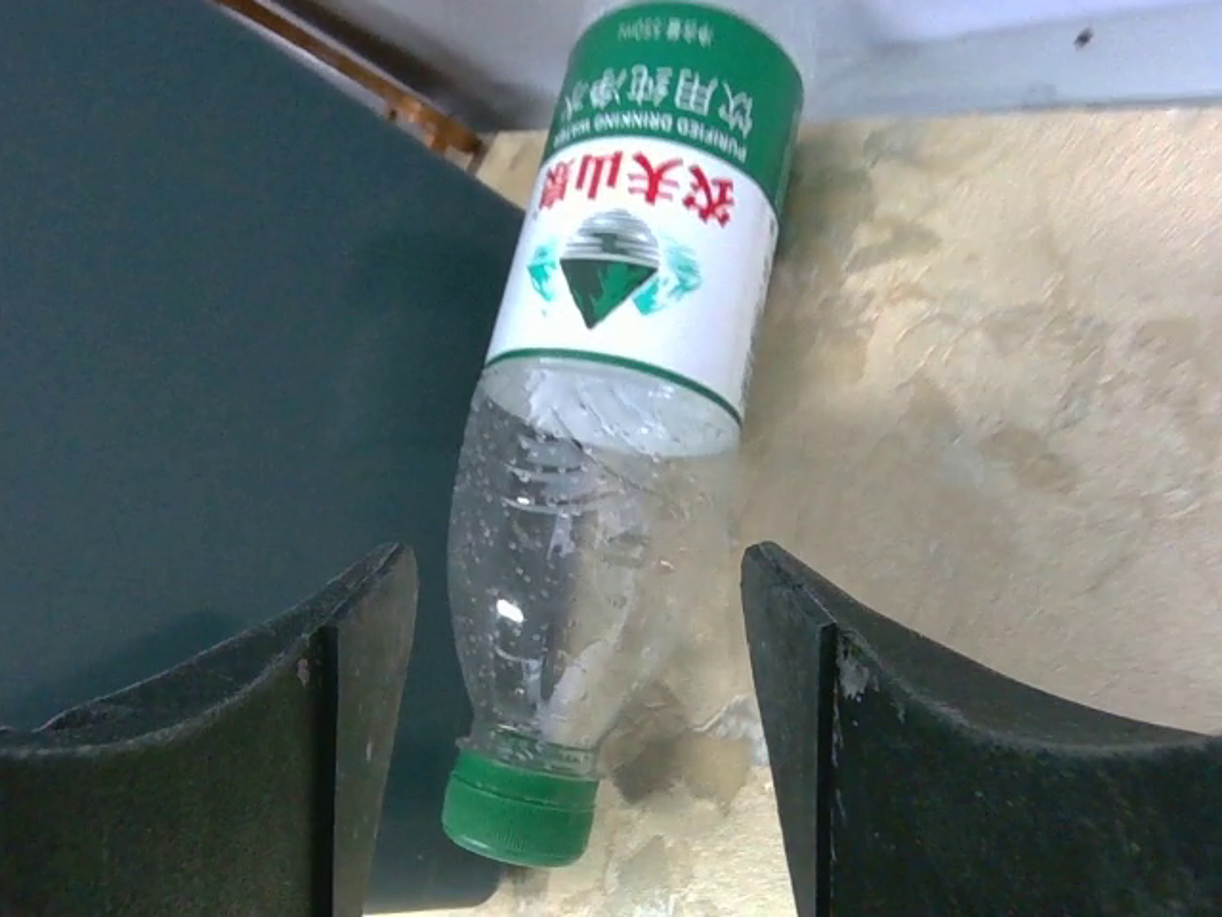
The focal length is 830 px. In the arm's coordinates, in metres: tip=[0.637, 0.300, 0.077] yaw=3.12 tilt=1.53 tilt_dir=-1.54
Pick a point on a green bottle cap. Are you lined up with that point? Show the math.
Green bottle cap: pixel (518, 812)
Going straight down, the gripper lands at: (771, 630)
Offset right in the picture ≈ -0.039 m
Offset up in the picture ≈ -0.035 m
Picture right, in the arm's axes = (cos(yaw), sin(yaw)) = (cos(3.12), sin(3.12)) = (-1.000, 0.022)
Picture up, in the arm's axes = (-sin(yaw), cos(yaw)) = (-0.022, -1.000)
Move = offset right × picture right + offset up × picture up = -0.039 × (-1.000, 0.022) + (-0.035) × (-0.022, -1.000) = (0.040, 0.034) m
Goal = tip + move = (0.637, 0.300) + (0.040, 0.034) = (0.677, 0.334) m
Distance to move = √(0.040² + 0.034²) = 0.052 m
Lined up (within 0.02 m)? 0.052 ≥ 0.02, so no
